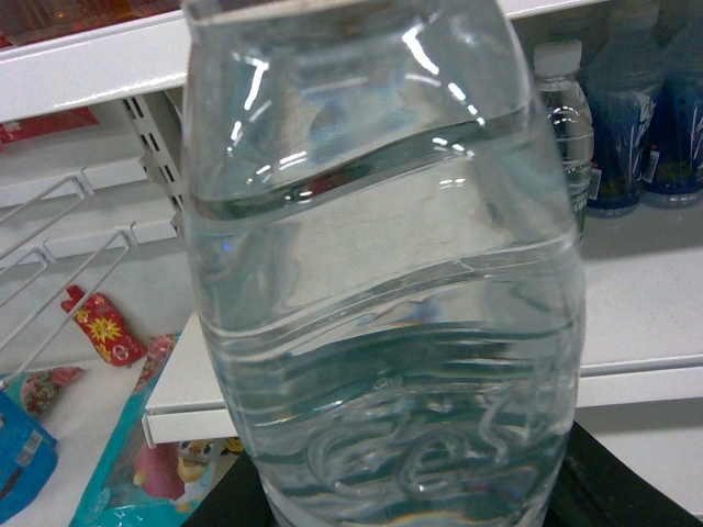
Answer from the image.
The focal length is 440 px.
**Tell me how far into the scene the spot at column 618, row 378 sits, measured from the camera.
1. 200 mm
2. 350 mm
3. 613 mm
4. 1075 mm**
2

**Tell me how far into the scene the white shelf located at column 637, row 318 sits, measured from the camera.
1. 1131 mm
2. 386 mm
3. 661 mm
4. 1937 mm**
2

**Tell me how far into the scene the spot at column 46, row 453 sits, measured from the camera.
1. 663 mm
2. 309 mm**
1

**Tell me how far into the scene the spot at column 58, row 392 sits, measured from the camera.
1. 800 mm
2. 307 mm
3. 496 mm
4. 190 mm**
1

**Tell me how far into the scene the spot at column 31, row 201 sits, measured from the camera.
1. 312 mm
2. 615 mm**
2

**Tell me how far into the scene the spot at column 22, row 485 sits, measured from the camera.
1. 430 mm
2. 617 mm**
2

